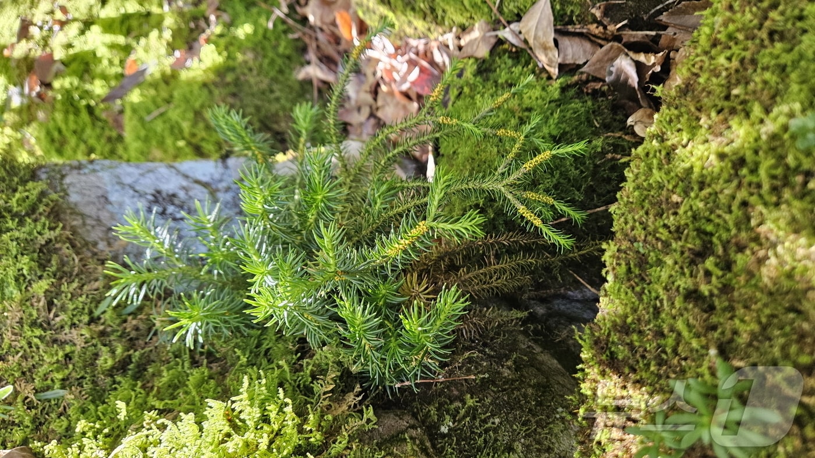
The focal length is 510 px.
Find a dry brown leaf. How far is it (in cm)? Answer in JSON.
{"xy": [627, 82], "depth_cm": 21.2}
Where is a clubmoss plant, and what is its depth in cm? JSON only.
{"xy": [340, 239], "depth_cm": 20.2}
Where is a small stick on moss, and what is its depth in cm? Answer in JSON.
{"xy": [433, 380], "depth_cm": 19.7}
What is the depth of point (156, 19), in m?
0.318
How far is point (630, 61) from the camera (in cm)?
20.8
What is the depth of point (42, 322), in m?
0.233
